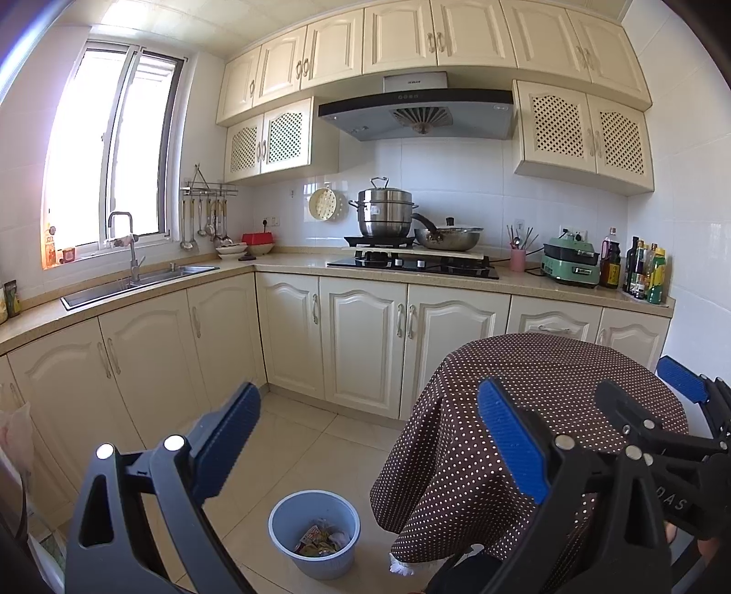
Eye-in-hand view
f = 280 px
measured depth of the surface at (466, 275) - 108.2 centimetres
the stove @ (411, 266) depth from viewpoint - 118.1 centimetres
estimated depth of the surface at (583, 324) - 83.5 centimetres
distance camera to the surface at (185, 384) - 101.1 centimetres
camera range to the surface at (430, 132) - 132.2 centimetres
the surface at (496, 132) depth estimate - 114.1 centimetres
